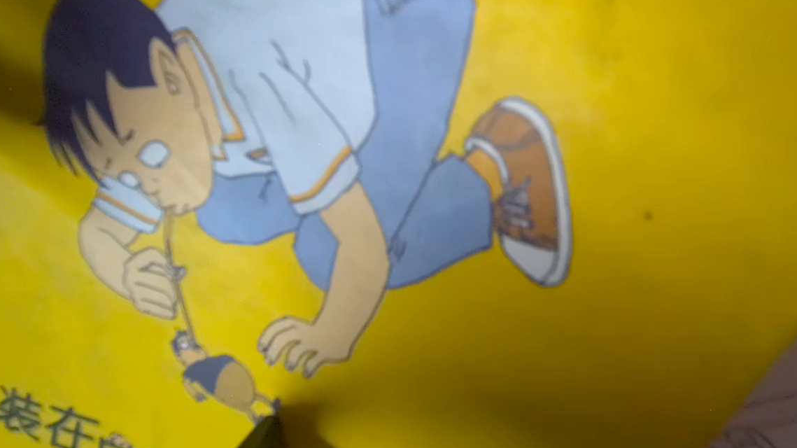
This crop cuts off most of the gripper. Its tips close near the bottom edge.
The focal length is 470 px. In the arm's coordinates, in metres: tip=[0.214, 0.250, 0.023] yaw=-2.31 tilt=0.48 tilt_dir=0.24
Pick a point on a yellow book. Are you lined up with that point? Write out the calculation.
Yellow book: at (689, 66)
Going straight down, the gripper lands at: (434, 440)
Error right in the picture ≈ 0.038 m
Error up in the picture ≈ 0.068 m
Picture right, in the arm's axes = (cos(yaw), sin(yaw)) = (cos(-2.31), sin(-2.31)) = (-0.674, -0.739)
Picture up, in the arm's axes = (-sin(yaw), cos(yaw)) = (0.739, -0.674)
Move = error right × picture right + error up × picture up = 0.038 × (-0.674, -0.739) + 0.068 × (0.739, -0.674) = (0.025, -0.074) m
New position = tip + move = (0.214, 0.250) + (0.025, -0.074) = (0.239, 0.176) m
Distance to move = √(0.025² + (-0.074)²) = 0.078 m
Lined up (within 0.02 m)? 0.078 ≥ 0.02, so no
